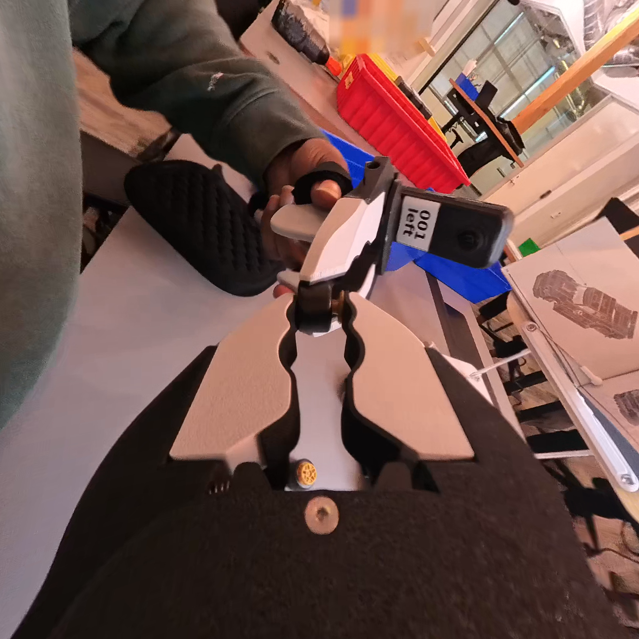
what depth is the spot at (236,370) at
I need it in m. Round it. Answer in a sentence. The spot at (236,370) has a depth from the camera of 0.09 m.
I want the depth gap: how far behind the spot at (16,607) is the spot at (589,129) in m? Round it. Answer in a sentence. Along the optical axis, the spot at (589,129) lies beyond the spot at (16,607) by 4.06 m.
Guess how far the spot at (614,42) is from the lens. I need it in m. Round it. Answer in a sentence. In camera coordinates, the spot at (614,42) has a depth of 2.97 m.
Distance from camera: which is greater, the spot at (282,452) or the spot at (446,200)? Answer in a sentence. When the spot at (282,452) and the spot at (446,200) are compared by camera distance, the farther is the spot at (446,200).
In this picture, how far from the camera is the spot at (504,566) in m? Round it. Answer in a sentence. The spot at (504,566) sits 0.04 m from the camera.
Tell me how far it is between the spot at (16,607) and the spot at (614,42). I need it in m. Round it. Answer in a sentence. The Euclidean distance from the spot at (16,607) to the spot at (614,42) measures 5.36 m.
